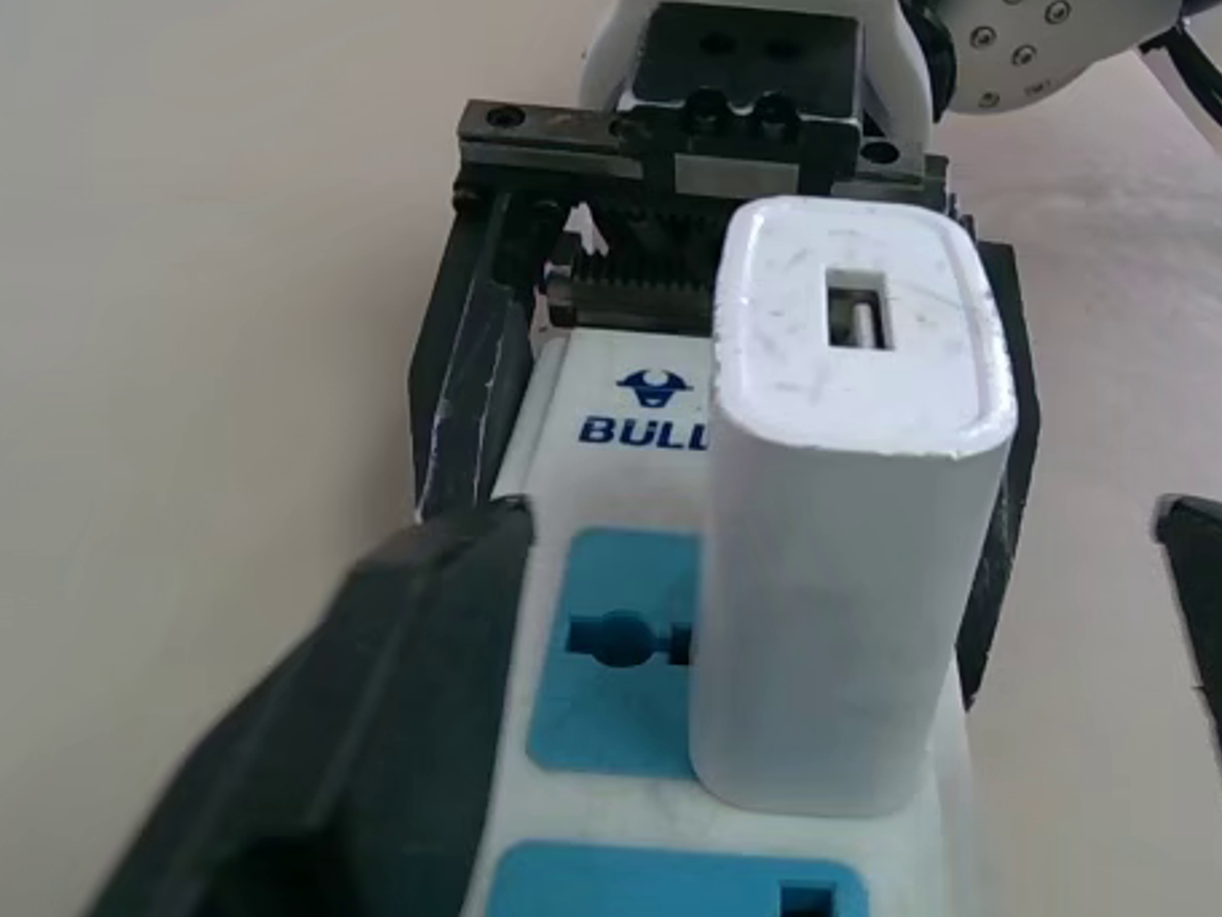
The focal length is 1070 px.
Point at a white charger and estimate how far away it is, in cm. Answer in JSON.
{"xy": [864, 395], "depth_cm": 8.8}
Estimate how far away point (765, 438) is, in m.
0.084
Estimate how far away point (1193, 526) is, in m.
0.098
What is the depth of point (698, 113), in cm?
15.4
